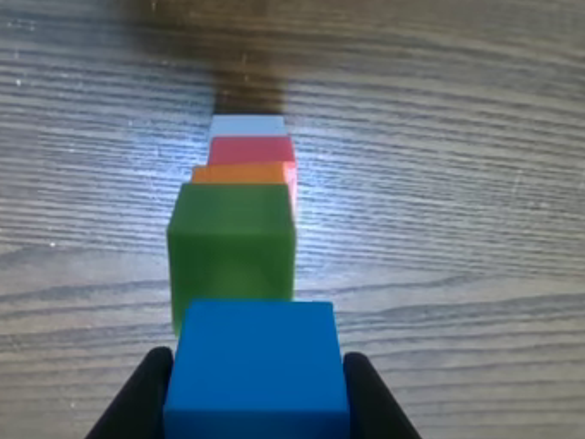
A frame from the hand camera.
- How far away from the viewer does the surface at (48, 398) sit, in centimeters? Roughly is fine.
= 25
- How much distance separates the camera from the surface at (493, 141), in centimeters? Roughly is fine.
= 22
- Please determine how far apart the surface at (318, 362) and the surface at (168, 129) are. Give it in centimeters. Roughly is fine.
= 14
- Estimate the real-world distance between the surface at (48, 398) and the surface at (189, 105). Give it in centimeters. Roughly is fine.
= 15
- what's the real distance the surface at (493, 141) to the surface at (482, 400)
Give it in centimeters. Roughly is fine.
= 13
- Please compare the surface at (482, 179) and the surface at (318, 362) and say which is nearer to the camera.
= surface at (318, 362)
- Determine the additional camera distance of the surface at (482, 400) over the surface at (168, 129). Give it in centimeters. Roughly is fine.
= 6
